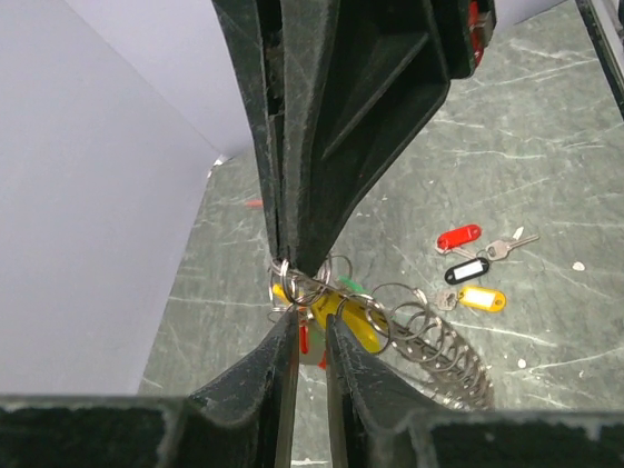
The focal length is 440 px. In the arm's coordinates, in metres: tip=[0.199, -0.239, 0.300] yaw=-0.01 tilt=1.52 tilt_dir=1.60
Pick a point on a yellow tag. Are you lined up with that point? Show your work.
Yellow tag: pixel (325, 306)
Spot straight below the gripper: (319, 324)
Offset right in the picture ≈ 0.002 m
Offset up in the picture ≈ 0.007 m
Picture right, in the arm's axes = (cos(yaw), sin(yaw)) = (cos(-0.01), sin(-0.01)) = (1.000, -0.010)
Picture up, in the arm's axes = (-sin(yaw), cos(yaw)) = (0.010, 1.000)
Move = offset right × picture right + offset up × picture up = 0.002 × (1.000, -0.010) + 0.007 × (0.010, 1.000) = (0.002, 0.007) m
New position = tip + move = (0.199, -0.239) + (0.002, 0.007) = (0.201, -0.232) m
Distance to move = √(0.002² + 0.007²) = 0.007 m
Lined up (within 0.02 m)? 0.007 < 0.02, so yes
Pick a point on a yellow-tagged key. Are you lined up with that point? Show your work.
Yellow-tagged key: pixel (491, 300)
Spot straight below the gripper: (319, 324)
Offset right in the picture ≈ 0.009 m
Offset up in the picture ≈ 0.161 m
Picture right, in the arm's axes = (cos(yaw), sin(yaw)) = (cos(-0.01), sin(-0.01)) = (1.000, -0.010)
Picture up, in the arm's axes = (-sin(yaw), cos(yaw)) = (0.010, 1.000)
Move = offset right × picture right + offset up × picture up = 0.009 × (1.000, -0.010) + 0.161 × (0.010, 1.000) = (0.011, 0.161) m
New position = tip + move = (0.199, -0.239) + (0.011, 0.161) = (0.210, -0.078) m
Distance to move = √(0.011² + 0.161²) = 0.161 m
Lined up (within 0.02 m)? 0.161 ≥ 0.02, so no
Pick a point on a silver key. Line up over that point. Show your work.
Silver key: pixel (498, 249)
Spot straight below the gripper: (319, 324)
Offset right in the picture ≈ 0.030 m
Offset up in the picture ≈ 0.218 m
Picture right, in the arm's axes = (cos(yaw), sin(yaw)) = (cos(-0.01), sin(-0.01)) = (1.000, -0.010)
Picture up, in the arm's axes = (-sin(yaw), cos(yaw)) = (0.010, 1.000)
Move = offset right × picture right + offset up × picture up = 0.030 × (1.000, -0.010) + 0.218 × (0.010, 1.000) = (0.032, 0.218) m
New position = tip + move = (0.199, -0.239) + (0.032, 0.218) = (0.231, -0.021) m
Distance to move = √(0.032² + 0.218²) = 0.220 m
Lined up before moving (within 0.02 m)? 0.220 ≥ 0.02, so no
